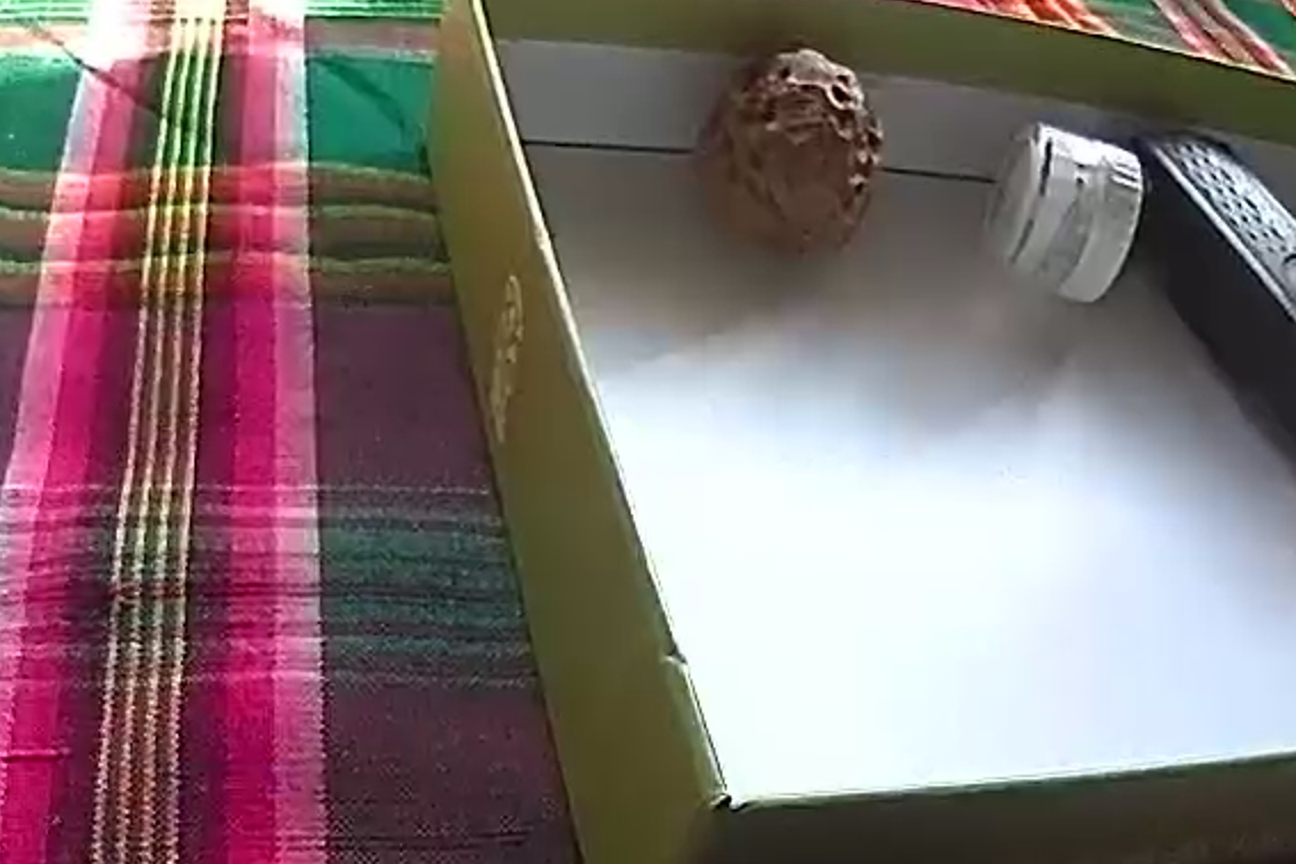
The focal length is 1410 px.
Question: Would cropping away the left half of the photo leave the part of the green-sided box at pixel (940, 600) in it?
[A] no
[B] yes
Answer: [B]

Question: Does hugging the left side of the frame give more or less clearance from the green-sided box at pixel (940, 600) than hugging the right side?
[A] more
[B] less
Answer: [A]

